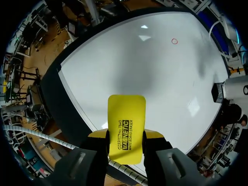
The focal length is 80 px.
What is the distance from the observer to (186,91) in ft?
0.68

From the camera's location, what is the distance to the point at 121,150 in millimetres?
86

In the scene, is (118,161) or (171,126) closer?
(118,161)

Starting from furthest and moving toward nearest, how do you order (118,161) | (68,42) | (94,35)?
(68,42) → (94,35) → (118,161)

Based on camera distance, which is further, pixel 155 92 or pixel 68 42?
pixel 68 42

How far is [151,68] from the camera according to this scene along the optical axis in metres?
0.20

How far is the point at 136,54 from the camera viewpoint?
201 millimetres

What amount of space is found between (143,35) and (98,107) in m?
0.25

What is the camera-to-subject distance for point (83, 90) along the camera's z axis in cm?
20.1

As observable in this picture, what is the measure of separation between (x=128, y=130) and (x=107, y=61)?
17.7 centimetres

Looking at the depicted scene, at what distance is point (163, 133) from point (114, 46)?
29.1 centimetres

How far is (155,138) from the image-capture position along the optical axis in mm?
74

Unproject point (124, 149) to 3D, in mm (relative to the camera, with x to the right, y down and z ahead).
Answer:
(-2, 69, 86)

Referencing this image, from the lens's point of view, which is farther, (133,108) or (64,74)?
(64,74)

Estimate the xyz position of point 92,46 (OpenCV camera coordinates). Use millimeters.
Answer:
(-100, -145, 198)

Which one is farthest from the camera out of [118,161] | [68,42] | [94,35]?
[68,42]

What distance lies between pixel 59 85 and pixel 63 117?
104 mm

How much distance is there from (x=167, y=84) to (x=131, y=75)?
0.10m

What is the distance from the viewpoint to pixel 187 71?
206mm

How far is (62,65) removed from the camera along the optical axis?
0.20m

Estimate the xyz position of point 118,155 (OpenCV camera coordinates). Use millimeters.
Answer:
(-10, 79, 86)

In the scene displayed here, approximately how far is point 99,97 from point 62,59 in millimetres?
196

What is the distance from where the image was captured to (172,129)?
0.21 metres
